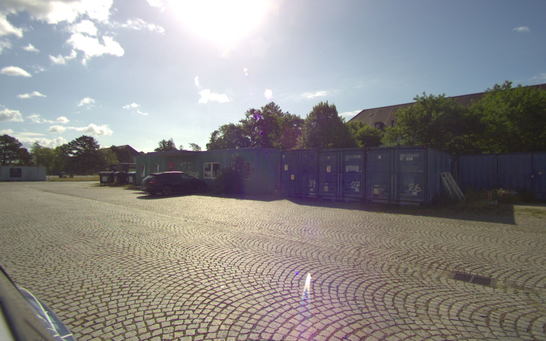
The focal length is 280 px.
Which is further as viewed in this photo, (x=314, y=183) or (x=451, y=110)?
(x=451, y=110)

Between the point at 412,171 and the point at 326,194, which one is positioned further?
the point at 326,194

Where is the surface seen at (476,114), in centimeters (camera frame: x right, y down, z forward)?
(1881, -486, 2574)

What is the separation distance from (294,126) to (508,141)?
5571cm

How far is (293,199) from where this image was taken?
15864mm

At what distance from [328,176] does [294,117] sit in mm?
66437

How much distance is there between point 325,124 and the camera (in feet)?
139

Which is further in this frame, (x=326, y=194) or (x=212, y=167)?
(x=212, y=167)

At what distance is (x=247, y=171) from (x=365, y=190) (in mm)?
8922

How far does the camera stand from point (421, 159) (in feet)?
38.4

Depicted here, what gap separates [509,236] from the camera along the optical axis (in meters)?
6.87

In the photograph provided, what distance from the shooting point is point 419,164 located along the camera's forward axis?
11.8 m

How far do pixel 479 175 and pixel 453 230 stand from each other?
11331 mm

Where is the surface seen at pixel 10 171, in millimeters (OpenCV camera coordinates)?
(-43836, 270, 48260)

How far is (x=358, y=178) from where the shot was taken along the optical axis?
13.4 metres

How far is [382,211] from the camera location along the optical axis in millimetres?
11194

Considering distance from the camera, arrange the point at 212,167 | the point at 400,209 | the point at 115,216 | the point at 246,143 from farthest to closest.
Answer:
the point at 246,143
the point at 212,167
the point at 400,209
the point at 115,216

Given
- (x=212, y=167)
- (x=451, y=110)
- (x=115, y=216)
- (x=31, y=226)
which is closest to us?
(x=31, y=226)

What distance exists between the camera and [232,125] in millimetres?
49600

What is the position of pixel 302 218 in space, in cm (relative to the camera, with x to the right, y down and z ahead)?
(114, 161, 955)

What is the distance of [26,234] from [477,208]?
14.9 metres

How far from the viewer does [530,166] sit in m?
14.8

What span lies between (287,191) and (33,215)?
11.1 metres
